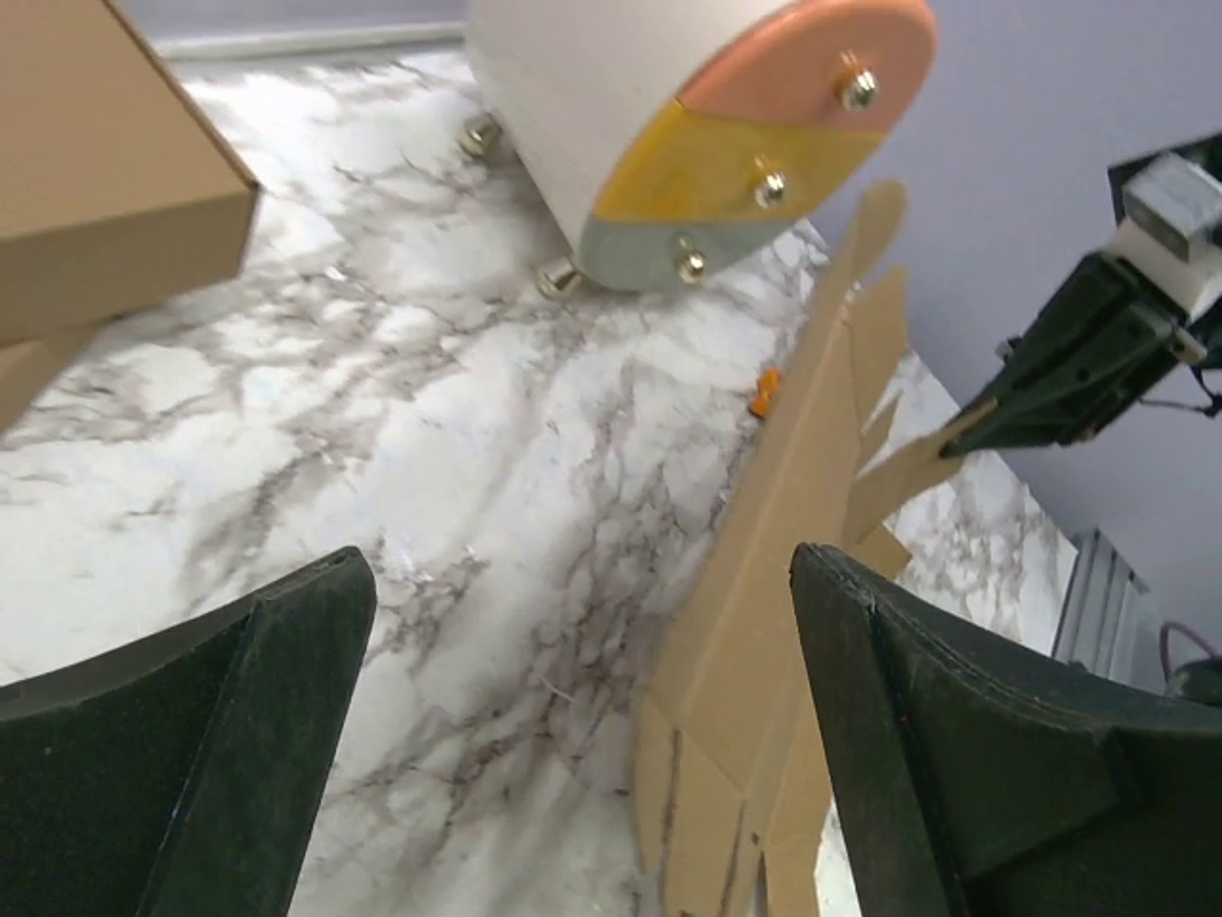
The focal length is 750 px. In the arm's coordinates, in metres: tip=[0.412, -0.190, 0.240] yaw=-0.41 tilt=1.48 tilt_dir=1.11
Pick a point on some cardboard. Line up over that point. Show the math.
Cardboard: pixel (125, 195)
Spot straight below the gripper: (320, 770)
Offset right in the picture ≈ -0.128 m
Offset up in the picture ≈ 0.168 m
Picture right, in the arm's axes = (cos(yaw), sin(yaw)) = (cos(-0.41), sin(-0.41)) = (0.917, -0.399)
Picture up, in the arm's axes = (-sin(yaw), cos(yaw)) = (0.399, 0.917)
Move = offset right × picture right + offset up × picture up = -0.128 × (0.917, -0.399) + 0.168 × (0.399, 0.917) = (-0.050, 0.205) m
Target = tip + move = (0.412, -0.190) + (-0.050, 0.205) = (0.362, 0.015) m
Length of the move = √((-0.050)² + 0.205²) = 0.211 m
Lined up to begin with (within 0.02 m)? 0.211 ≥ 0.02, so no
